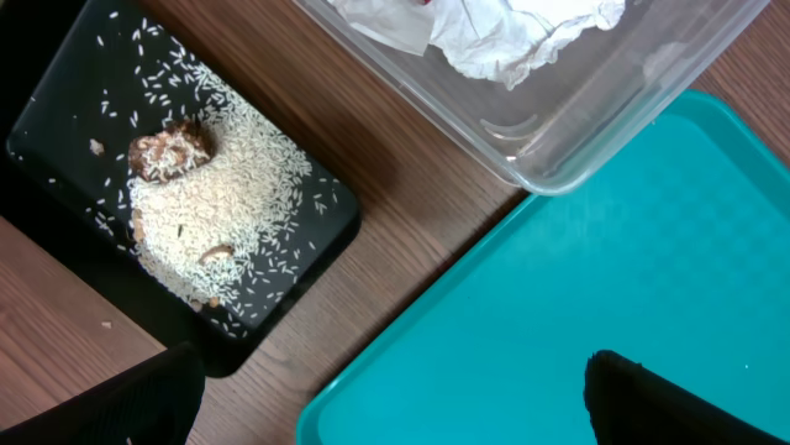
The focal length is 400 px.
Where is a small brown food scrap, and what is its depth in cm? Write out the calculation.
Pixel: (168, 153)
Opposite edges: (132, 168), (208, 135)
Size in the image = √((208 - 132)² + (168 - 135)²) = 83 px
Actual size ≈ 6.2 cm
Distance = focal length × actual size / size in the image = 400 × 6.2 / 83 = 29.9 cm
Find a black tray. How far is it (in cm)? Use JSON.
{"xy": [53, 109], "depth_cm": 31.1}
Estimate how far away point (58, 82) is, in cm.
30.7
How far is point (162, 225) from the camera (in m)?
0.319
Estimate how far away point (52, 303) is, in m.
0.347
